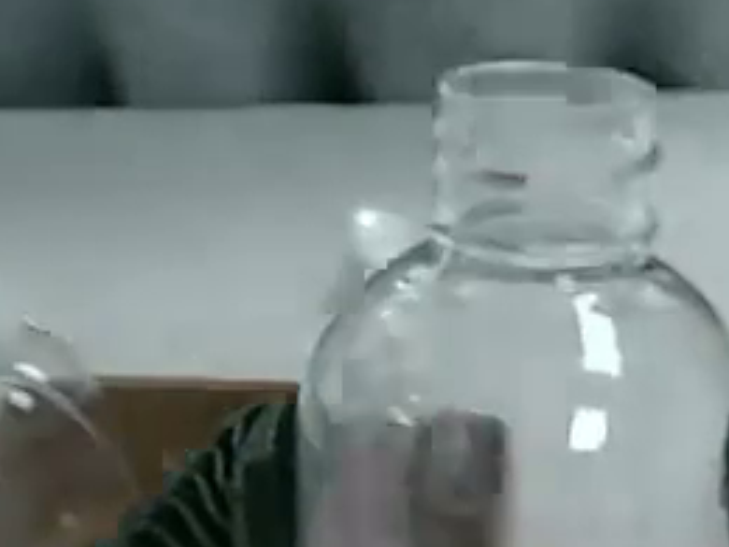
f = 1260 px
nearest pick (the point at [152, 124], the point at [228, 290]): The point at [228, 290]
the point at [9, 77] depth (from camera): 0.592 m
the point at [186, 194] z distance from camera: 0.562 m
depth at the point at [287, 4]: 0.527 m
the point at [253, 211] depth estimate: 0.547 m
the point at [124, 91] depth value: 0.578 m
